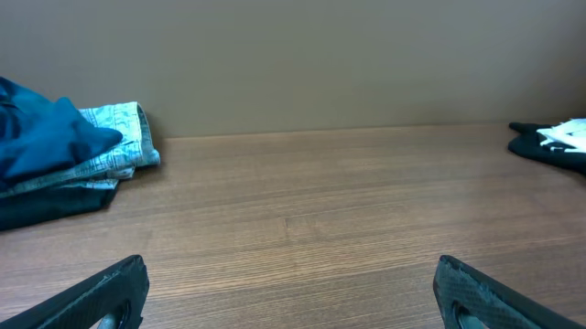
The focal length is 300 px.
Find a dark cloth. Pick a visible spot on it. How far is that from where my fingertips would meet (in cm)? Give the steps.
Where the fingertips would meet: at (290, 270), depth ≈ 9.5 cm
Dark cloth: at (35, 206), depth ≈ 35.8 cm
Ahead = object depth − fingertip depth = 35.8 − 9.5 = 26.3 cm
Right of the fingertips ≈ -31.4 cm
Down from the fingertips ≈ 1.7 cm
Straight-line distance = √(ahead² + right² + down²) = √(26.3² + (-31.4)² + 1.7²) = 41.0 cm
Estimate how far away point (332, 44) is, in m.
0.552
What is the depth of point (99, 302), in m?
0.072
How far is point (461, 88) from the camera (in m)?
0.663
